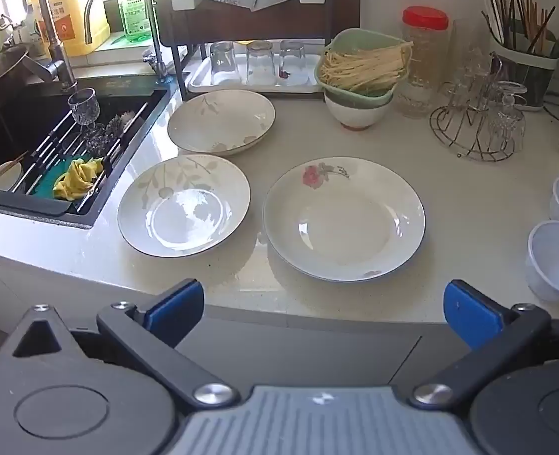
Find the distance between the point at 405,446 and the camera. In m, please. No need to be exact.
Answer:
Approx. 0.05 metres.
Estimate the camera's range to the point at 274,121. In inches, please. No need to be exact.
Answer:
Approx. 25 inches.
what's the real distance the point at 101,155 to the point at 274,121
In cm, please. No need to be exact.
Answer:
Approx. 38 centimetres.
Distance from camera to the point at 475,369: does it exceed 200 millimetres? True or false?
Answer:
False.
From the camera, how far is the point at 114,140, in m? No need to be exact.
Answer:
Approx. 0.73 metres.
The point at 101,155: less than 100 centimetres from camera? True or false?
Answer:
True.
